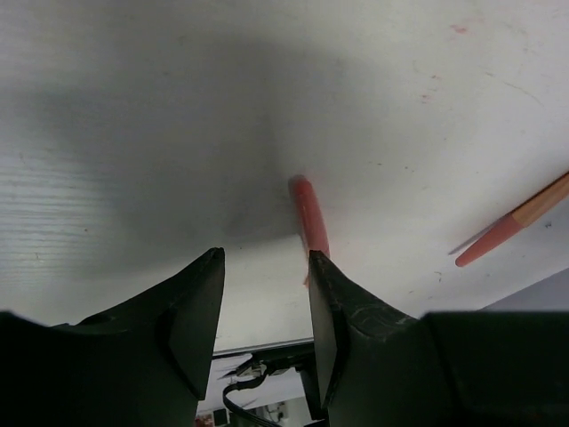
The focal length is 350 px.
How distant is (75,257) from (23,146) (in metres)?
0.060

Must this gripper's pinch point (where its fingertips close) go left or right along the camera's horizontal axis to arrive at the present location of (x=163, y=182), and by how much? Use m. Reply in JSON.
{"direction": "left", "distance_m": 0.031}

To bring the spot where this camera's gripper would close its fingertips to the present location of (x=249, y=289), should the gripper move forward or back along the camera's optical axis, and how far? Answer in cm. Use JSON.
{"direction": "forward", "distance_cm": 5.8}

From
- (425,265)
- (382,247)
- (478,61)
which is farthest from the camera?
(425,265)

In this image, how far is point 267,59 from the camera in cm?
8.4

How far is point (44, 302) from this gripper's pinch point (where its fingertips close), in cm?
10.5

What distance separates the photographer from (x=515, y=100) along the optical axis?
12.0cm

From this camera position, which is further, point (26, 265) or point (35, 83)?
point (26, 265)

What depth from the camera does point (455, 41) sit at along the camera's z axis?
93 mm

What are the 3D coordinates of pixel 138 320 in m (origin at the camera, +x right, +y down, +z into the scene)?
(-0.029, 0.022, 0.073)

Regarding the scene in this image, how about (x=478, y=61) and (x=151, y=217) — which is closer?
(x=478, y=61)

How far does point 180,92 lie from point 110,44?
18mm

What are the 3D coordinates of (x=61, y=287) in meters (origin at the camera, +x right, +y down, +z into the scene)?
(-0.095, 0.031, 0.153)

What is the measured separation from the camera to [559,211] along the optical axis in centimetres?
22.8

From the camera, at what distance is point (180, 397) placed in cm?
9.2

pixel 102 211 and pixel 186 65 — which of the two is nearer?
pixel 186 65

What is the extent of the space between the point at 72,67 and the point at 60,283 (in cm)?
10.8

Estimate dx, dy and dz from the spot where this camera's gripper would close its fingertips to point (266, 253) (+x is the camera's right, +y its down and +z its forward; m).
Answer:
(0.000, 0.002, 0.024)

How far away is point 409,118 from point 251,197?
0.061 m

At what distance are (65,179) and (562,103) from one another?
0.173 meters

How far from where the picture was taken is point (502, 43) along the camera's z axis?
9.8 cm

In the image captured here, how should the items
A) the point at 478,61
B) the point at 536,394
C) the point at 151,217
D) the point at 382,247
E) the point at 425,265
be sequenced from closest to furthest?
the point at 536,394
the point at 478,61
the point at 151,217
the point at 382,247
the point at 425,265

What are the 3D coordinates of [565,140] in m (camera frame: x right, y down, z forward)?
(0.127, -0.034, 0.153)

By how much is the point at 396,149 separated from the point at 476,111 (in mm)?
29

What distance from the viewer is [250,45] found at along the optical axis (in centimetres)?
8.0

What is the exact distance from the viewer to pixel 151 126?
92mm

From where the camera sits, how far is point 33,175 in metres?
0.096
